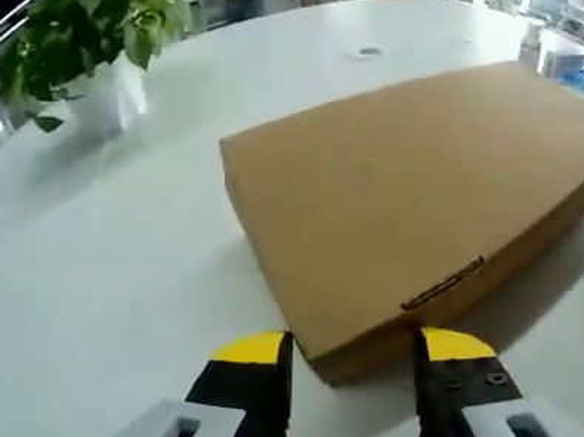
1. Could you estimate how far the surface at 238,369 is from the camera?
around 8.9 cm
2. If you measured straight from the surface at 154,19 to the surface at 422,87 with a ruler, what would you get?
around 44.6 cm
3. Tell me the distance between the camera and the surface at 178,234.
around 28.5 cm
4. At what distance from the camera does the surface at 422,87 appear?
around 19.5 cm
